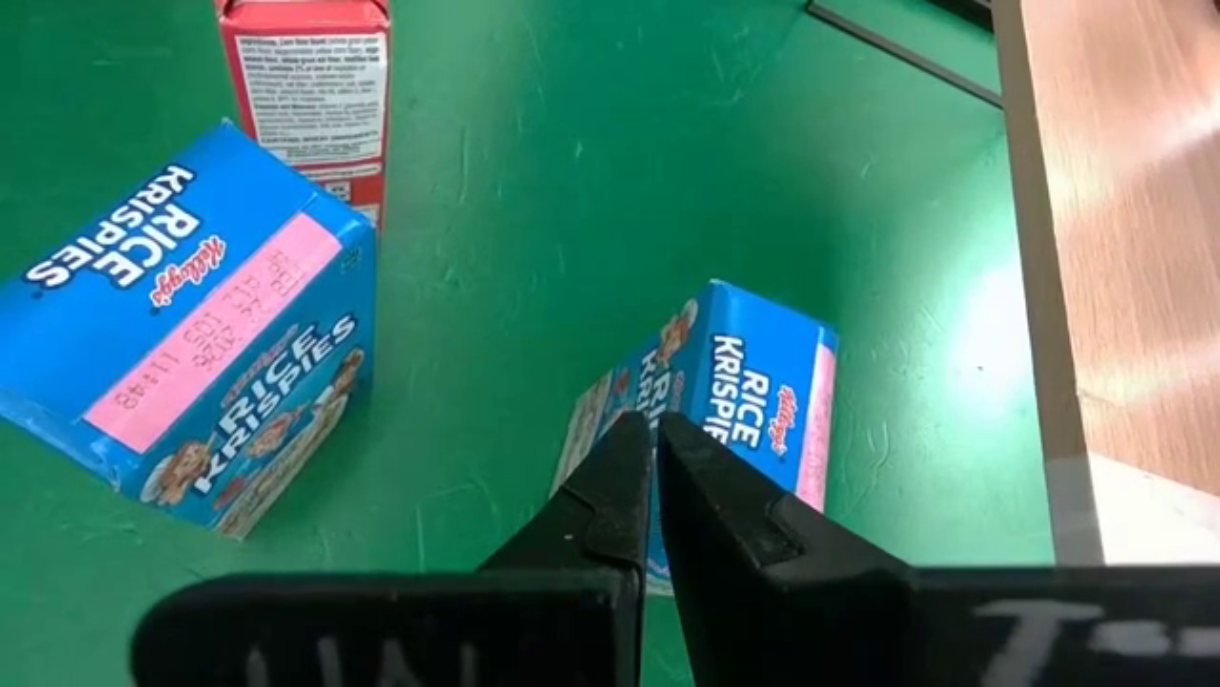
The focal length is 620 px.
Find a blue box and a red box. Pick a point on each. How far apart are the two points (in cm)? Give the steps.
Blue box: pixel (187, 317), depth: about 11.8 cm
Red box: pixel (307, 46), depth: about 15.8 cm
Gap across the image: about 7.1 cm
Depth gap = 15.8 - 11.8 = 4.0 cm
Distance = sqrt(gap across the image^2 + depth gap^2) = sqrt(7.1^2 + 4.0^2) = 8.1 cm
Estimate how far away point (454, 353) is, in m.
0.259
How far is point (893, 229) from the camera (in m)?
0.377
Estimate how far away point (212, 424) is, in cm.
13.1
